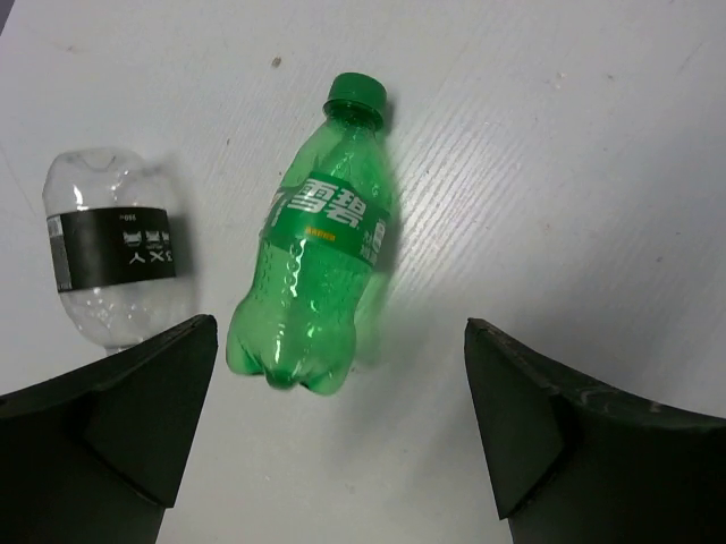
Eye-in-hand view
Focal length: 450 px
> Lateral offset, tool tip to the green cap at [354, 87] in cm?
Right 0.4 centimetres
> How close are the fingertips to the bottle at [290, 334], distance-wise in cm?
5.3 centimetres
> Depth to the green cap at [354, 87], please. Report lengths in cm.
22.3 centimetres
